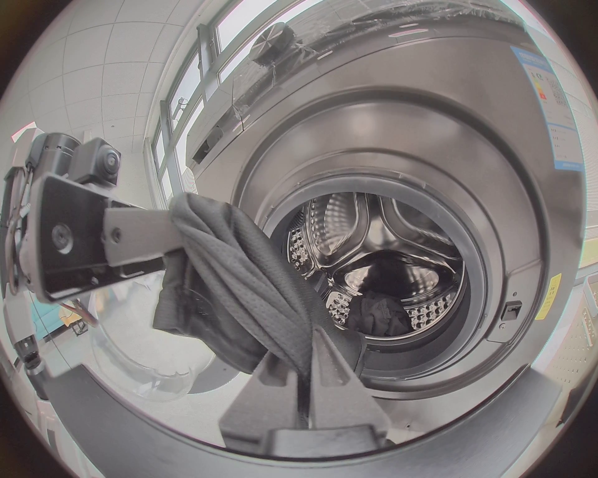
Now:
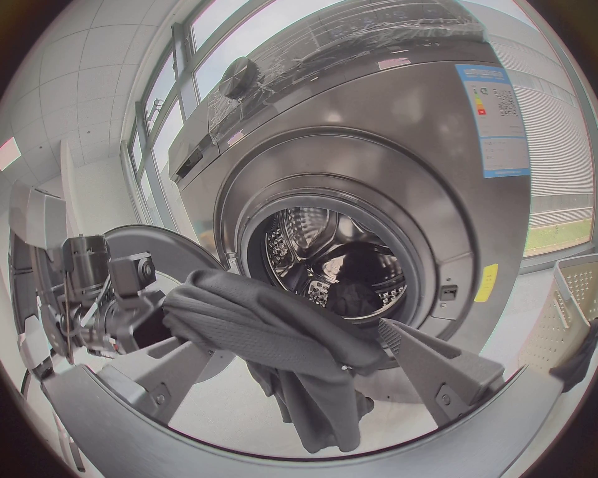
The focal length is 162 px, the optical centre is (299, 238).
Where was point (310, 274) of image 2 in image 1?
[331, 283]
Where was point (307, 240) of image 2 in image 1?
[330, 246]
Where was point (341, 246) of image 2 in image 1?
[368, 254]
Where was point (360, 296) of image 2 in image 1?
[391, 313]
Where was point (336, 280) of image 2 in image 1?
[359, 293]
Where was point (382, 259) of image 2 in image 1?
[410, 272]
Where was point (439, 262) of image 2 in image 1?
[509, 271]
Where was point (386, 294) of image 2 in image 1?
[414, 312]
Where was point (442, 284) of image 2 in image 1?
[507, 299]
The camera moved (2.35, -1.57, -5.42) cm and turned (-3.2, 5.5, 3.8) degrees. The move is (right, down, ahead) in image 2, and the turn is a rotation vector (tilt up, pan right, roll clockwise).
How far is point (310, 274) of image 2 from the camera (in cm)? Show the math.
In image 1: (331, 283)
Lens distortion: small
Corrected for the turn = (331, 283) rotated by (3.2, -5.5, -3.8) degrees = (317, 271)
Parallax in x = 317 - 310 = 7 px, too small to triangulate
Depth: about 64.4 cm
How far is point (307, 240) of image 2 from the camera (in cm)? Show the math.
In image 1: (330, 246)
Lens distortion: small
Corrected for the turn = (330, 246) rotated by (3.2, -5.5, -3.8) degrees = (314, 235)
Parallax in x = 314 - 307 = 7 px, too small to triangulate
Depth: about 60.2 cm
